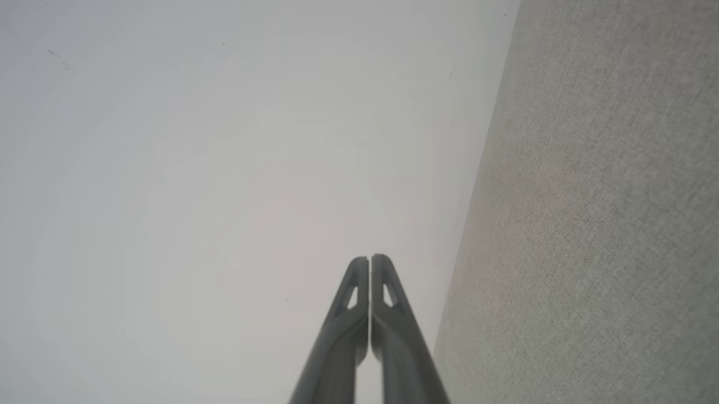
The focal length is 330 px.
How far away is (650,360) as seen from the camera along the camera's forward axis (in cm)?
14.0

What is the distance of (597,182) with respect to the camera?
0.178 meters

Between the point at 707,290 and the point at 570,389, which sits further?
the point at 570,389

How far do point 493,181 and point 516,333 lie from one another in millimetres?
147

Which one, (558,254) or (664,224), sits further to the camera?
(558,254)

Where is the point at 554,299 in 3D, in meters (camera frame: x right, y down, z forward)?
(0.130, 0.065, 0.210)

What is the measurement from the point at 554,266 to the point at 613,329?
57 millimetres

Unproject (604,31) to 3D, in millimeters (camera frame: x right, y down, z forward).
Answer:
(140, -98, 179)

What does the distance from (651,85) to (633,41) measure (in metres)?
0.029

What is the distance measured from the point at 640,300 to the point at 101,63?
2.024 feet

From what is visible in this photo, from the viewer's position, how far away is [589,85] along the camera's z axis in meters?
0.189

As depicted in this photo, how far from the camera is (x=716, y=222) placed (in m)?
0.115

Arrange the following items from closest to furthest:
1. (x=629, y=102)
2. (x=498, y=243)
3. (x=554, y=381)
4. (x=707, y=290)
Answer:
(x=707, y=290) < (x=629, y=102) < (x=554, y=381) < (x=498, y=243)

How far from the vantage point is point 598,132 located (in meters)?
0.179

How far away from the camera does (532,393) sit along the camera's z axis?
0.231m

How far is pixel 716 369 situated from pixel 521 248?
0.148 m

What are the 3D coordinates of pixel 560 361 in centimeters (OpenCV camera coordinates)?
(13.0, 10.3, 20.1)

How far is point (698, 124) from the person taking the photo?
0.123 meters

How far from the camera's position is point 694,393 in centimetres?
12.0

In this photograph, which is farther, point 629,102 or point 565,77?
point 565,77

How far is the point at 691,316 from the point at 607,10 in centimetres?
16.5

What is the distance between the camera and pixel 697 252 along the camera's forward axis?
12.2cm

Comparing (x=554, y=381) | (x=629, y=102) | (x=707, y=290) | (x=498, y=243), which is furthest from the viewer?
(x=498, y=243)
